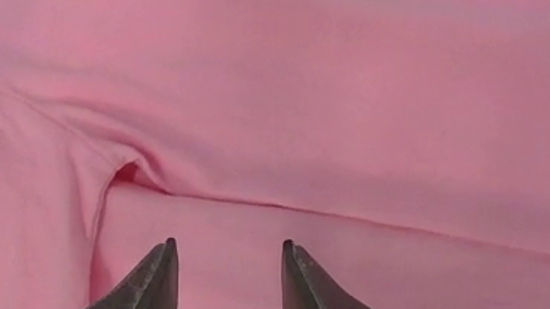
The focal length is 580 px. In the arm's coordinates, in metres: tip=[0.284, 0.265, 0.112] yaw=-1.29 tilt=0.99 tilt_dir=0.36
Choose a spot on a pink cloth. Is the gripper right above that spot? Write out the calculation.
Pink cloth: at (27, 83)
Spot straight below the gripper: (257, 255)
Error right in the image ≈ -0.101 m
Error up in the image ≈ 0.076 m
Image right, in the arm's axes = (cos(yaw), sin(yaw)) = (cos(-1.29), sin(-1.29)) = (0.277, -0.961)
Image up, in the arm's axes = (-sin(yaw), cos(yaw)) = (0.961, 0.277)
Move = error right * image right + error up * image up = -0.101 * (0.277, -0.961) + 0.076 * (0.961, 0.277) = (0.045, 0.118) m
Target = tip + move = (0.284, 0.265) + (0.045, 0.118) = (0.329, 0.383) m
Distance to move = sqrt(0.045^2 + 0.118^2) = 0.126 m
Lined up (within 0.02 m)? 0.126 >= 0.02, so no
